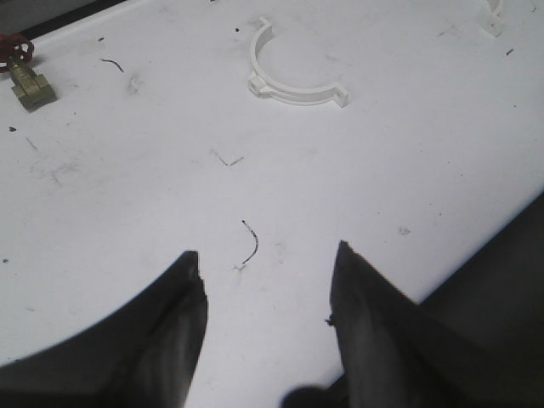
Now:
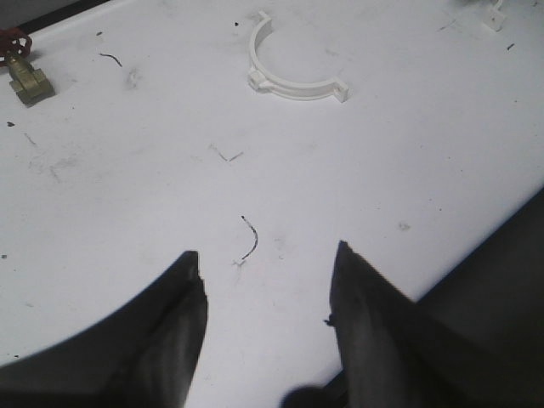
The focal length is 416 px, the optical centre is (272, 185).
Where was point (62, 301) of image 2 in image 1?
[63, 305]
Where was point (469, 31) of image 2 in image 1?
[468, 36]
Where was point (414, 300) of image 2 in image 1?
[415, 302]
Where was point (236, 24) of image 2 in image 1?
[237, 30]
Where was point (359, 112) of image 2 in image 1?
[359, 117]
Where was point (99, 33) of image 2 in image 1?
[101, 39]
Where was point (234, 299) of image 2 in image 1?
[234, 303]
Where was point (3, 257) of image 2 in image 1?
[4, 261]
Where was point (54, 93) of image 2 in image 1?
[56, 98]
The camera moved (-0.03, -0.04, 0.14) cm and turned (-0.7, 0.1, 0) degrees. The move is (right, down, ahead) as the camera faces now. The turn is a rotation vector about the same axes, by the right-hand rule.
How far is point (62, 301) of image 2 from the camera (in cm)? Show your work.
Same point in image 1: (63, 305)
Lens distortion: small
Without the rotation = (63, 305) rotated by (0.7, -0.1, 0) degrees = (63, 300)
Parallax in x = 63 - 62 = 1 px, too small to triangulate
Depth: about 34.3 cm
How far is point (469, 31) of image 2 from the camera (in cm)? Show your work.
Same point in image 1: (468, 36)
Lens distortion: small
Without the rotation = (468, 36) rotated by (0.7, -0.1, 0) degrees = (468, 30)
Parallax in x = 468 - 469 = -1 px, too small to triangulate
Depth: about 52.1 cm
